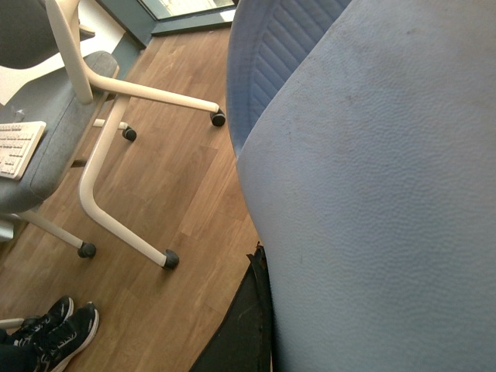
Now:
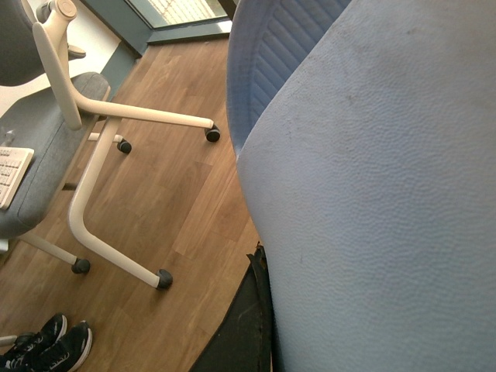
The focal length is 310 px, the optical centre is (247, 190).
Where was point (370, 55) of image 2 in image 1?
moved
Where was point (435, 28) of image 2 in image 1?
moved
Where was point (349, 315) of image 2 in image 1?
moved
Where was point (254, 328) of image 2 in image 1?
on the gripper
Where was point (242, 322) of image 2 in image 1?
on the gripper
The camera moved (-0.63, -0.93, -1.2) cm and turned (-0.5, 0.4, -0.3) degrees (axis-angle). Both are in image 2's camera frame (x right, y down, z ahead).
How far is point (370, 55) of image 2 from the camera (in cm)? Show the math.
Match in image 1: it moved, so can't triangulate
Estimated depth ≈ 6.4 cm
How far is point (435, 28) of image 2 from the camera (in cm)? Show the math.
Match in image 1: it moved, so can't triangulate
Estimated depth ≈ 6.1 cm
